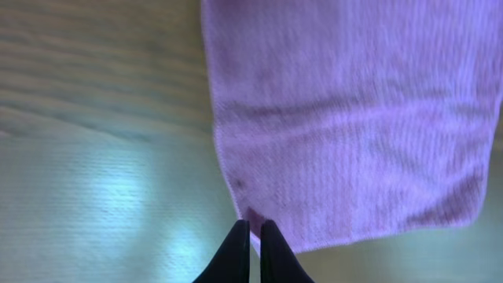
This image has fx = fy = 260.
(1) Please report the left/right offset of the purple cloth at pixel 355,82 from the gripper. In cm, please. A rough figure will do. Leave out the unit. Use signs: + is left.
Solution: -9
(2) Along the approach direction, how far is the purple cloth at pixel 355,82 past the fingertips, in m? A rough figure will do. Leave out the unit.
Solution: 0.16
